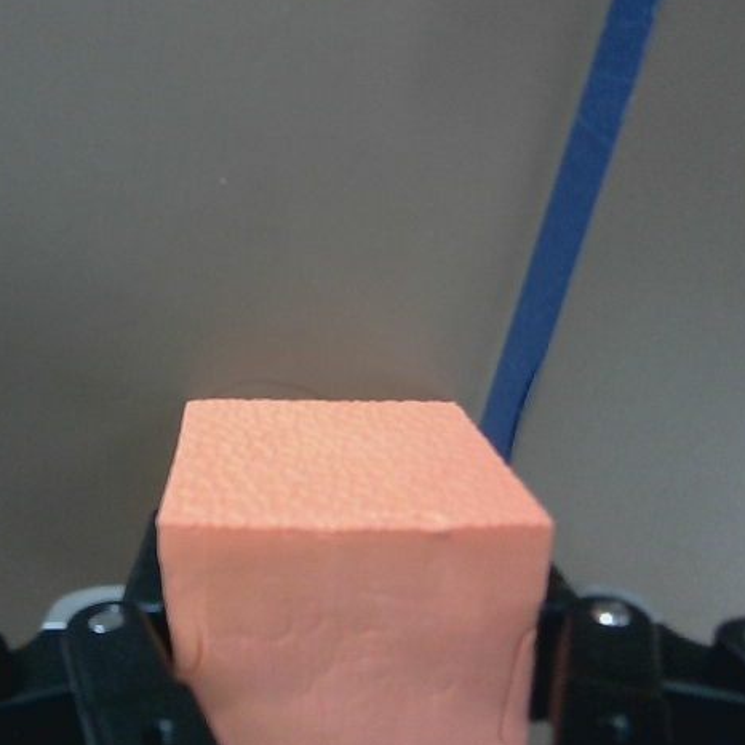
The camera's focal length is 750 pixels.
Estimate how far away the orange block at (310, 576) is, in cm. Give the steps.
Actual size ≈ 5.8 cm
Edge pixels: (163, 576), (545, 576)
Size in the image = 545 - 163 = 382 px
Distance from the camera = focal length * actual size / size in the image = 750 * 5.8 / 382 = 11.4 cm
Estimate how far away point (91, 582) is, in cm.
17.7
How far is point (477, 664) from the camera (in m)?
0.118
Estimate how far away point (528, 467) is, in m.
0.175
